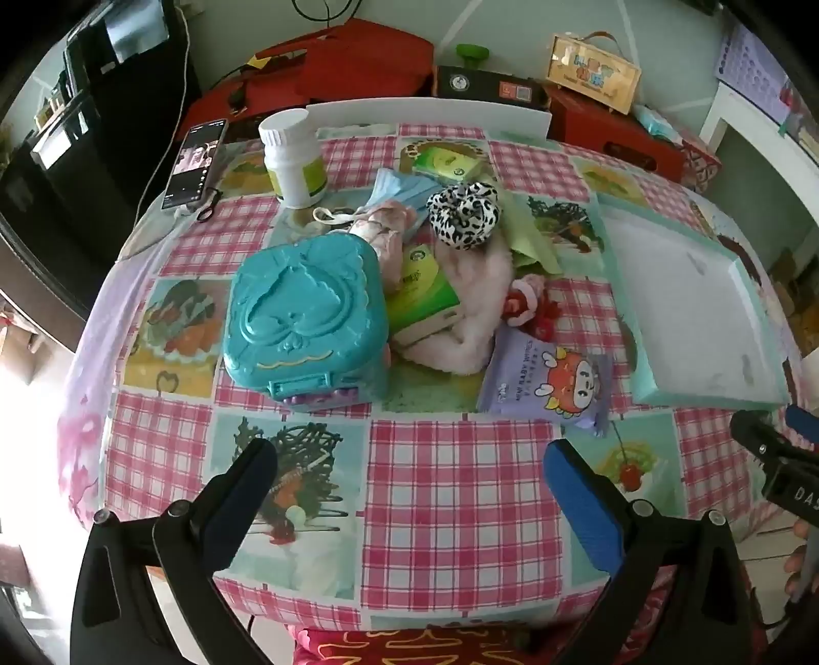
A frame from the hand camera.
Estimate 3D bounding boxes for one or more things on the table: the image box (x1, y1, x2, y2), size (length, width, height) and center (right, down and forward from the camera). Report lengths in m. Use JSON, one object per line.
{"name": "teal plastic box", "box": [224, 233, 389, 411], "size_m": [0.078, 0.075, 0.085], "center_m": [-0.049, 0.006, 0.169]}
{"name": "purple snack packet", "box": [478, 324, 612, 436], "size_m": [0.095, 0.053, 0.022], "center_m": [0.094, 0.032, 0.190]}

